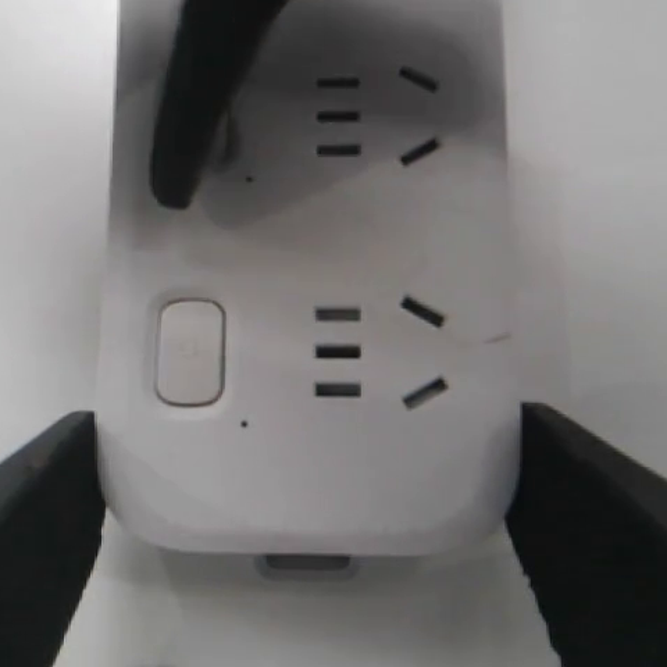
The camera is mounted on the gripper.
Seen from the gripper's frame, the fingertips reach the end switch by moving 1.9 centimetres to the left, 2.5 centimetres up and 0.1 centimetres forward.
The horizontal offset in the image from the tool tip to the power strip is 0.1 centimetres to the left.
